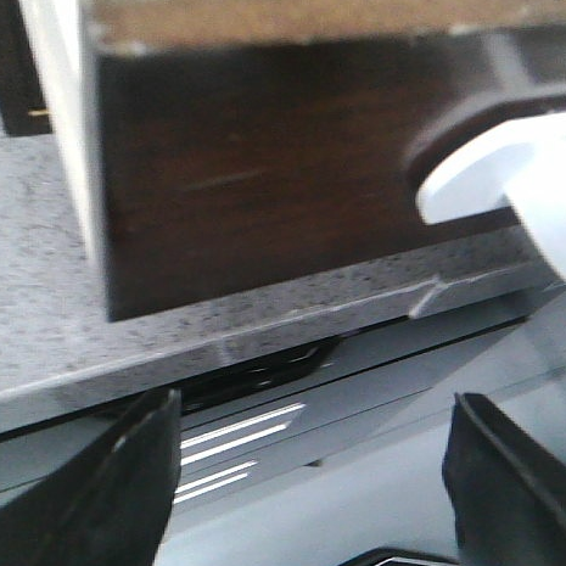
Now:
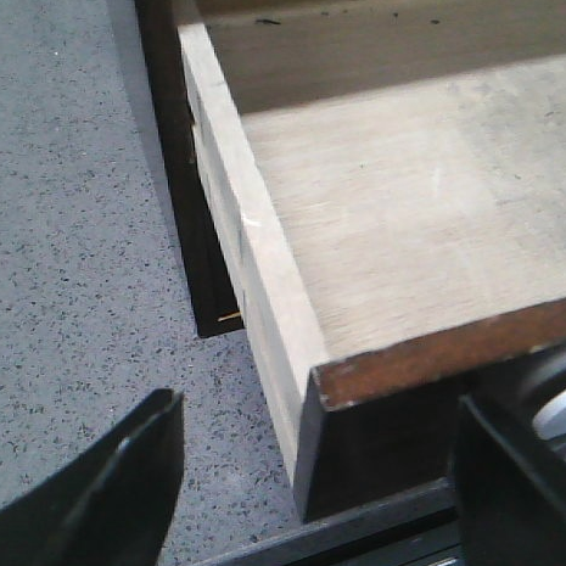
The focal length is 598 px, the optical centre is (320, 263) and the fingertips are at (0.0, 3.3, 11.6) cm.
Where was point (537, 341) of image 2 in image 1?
[460, 18]
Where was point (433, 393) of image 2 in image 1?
[296, 84]
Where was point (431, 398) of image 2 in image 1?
[292, 102]
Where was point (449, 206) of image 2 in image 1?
out of view
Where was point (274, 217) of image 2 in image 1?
out of view
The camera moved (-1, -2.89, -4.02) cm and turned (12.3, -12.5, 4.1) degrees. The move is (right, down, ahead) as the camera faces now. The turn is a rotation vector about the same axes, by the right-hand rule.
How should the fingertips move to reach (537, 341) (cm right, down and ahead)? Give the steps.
In image 1: (460, 18)
Lens distortion: small
Without the rotation = (460, 18) rotated by (-12.3, 12.5, -4.1) degrees = (579, 132)
Disparity in y = 132 − 341 = -209 px
Pixels from centre = 132 − 263 = -131 px
Depth = (focal length × move down − pixels from centre × move ahead) ÷ disparity = (598 × (-2.89) − (-131) × (-4.02)) ÷ (-209) = (-1728.22 − 526.62) ÷ (-209) = -2254.84 ÷ (-209) = 10.8 cm
Right of the camera = (x − centre x) × depth ÷ focal length = (537 − 320) × 10.8 ÷ 598 = 3.9 cm
Down from the camera = (y − centre y) × depth ÷ focal length = (341 − 263) × 10.8 ÷ 598 = 1.4 cm
From the fingertips = (right, down, depth) − fingertips = (3.9, 1.4, 10.8) − (0.0, 3.3, 11.6) = (3.9, -1.9, -0.8) cm
Between the fingers? no
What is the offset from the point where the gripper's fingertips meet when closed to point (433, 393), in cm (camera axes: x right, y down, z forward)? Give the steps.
In image 1: (296, 84)
Lens distortion: small
Without the rotation = (296, 84) rotated by (-12.3, 12.5, -4.1) degrees = (418, 214)
Disparity in y = 214 − 393 = -179 px
Pixels from centre = 214 − 263 = -49 px
Depth = (focal length × move down − pixels from centre × move ahead) ÷ disparity = (598 × (-2.89) − (-49) × (-4.02)) ÷ (-179) = (-1728.22 − 196.98) ÷ (-179) = -1925.2 ÷ (-179) = 10.8 cm
Right of the camera = (x − centre x) × depth ÷ focal length = (433 − 320) × 10.8 ÷ 598 = 2.0 cm
Down from the camera = (y − centre y) × depth ÷ focal length = (393 − 263) × 10.8 ÷ 598 = 2.3 cm
From the fingertips = (right, down, depth) − fingertips = (2.0, 2.3, 10.8) − (0.0, 3.3, 11.6) = (2.0, -1.0, -0.8) cm
Between the fingers? maybe
